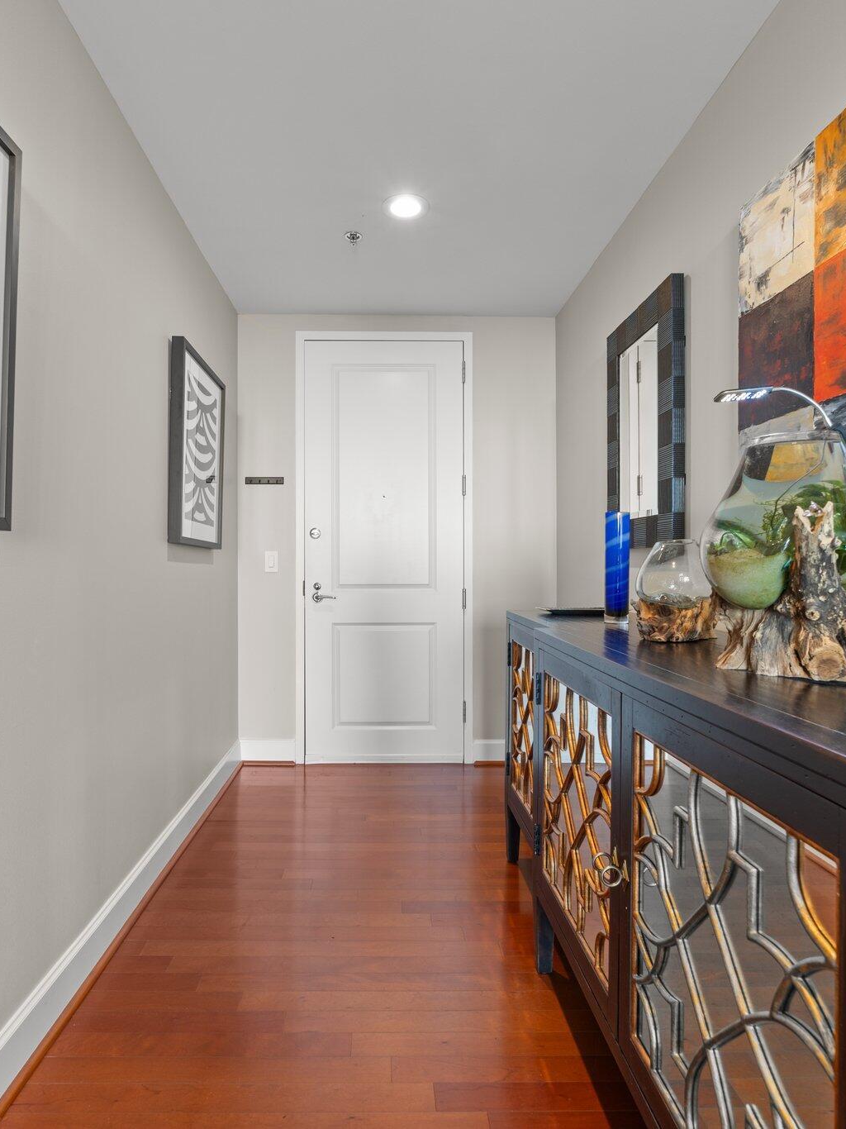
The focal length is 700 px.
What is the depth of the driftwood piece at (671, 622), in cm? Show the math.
Edge pixels: (636, 621), (716, 618)
Physical span ≈ 16.2 cm
Span in the image = √((716 − 636)² + (621 − 618)²) = 80 px
Depth = focal length × physical span / span in the image = 700 × 16.2 / 80 = 141.8 cm
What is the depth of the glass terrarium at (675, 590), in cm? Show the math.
Edge pixels: (675, 539), (675, 642)
Physical span ≈ 21.0 cm
Span in the image = 642 − 539 = 103 px
Depth = focal length × physical span / span in the image = 700 × 21.0 / 103 = 142.7 cm
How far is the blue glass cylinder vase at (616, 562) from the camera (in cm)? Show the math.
Edge pixels: (618, 511), (615, 627)
Physical span ≈ 32.6 cm
Span in the image = √((618 − 615)² + (627 − 511)²) = 116 px
Depth = focal length × physical span / span in the image = 700 × 32.6 / 116 = 196.7 cm
